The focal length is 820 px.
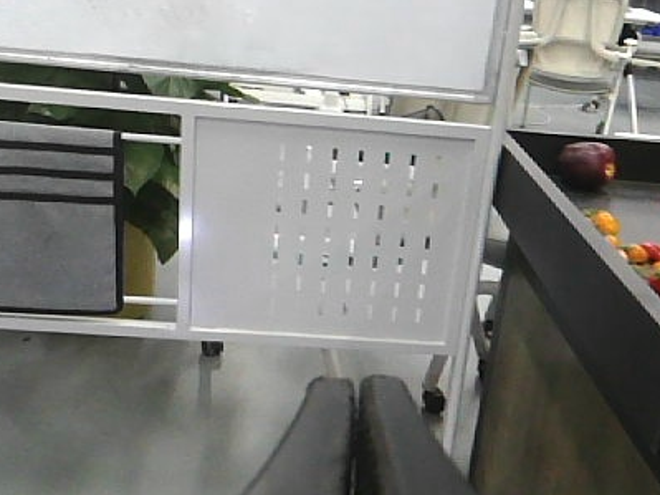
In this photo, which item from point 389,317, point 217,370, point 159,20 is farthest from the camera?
point 217,370

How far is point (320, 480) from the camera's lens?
8.7 centimetres

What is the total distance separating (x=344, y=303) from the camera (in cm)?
130.6

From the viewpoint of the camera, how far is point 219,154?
1.209m

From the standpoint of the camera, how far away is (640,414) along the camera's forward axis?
2.354 feet

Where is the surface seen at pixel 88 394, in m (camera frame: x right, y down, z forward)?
(-0.528, 0.323, 1.835)

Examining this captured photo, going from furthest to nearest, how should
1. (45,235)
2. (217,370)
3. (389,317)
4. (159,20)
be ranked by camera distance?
1. (217,370)
2. (389,317)
3. (45,235)
4. (159,20)

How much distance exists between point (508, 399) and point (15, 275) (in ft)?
2.523

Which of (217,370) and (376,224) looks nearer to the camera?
(376,224)

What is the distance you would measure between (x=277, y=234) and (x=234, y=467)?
0.600 meters

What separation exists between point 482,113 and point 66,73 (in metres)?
0.617

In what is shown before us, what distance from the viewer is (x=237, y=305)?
1.303 meters

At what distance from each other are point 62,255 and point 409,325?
0.544 m

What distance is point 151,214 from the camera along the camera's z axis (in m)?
1.859

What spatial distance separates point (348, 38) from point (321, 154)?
0.173 meters

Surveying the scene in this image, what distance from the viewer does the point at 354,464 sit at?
0.326ft

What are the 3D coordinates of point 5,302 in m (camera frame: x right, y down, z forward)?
(-0.491, 0.083, 1.272)

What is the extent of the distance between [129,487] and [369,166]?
2.591ft

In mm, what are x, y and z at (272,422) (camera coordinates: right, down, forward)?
(-125, 380, 1792)

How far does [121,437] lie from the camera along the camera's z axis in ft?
5.571

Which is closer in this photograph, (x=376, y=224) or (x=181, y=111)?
(x=181, y=111)

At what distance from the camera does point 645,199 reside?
1.230 m

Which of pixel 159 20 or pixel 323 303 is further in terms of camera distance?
pixel 323 303
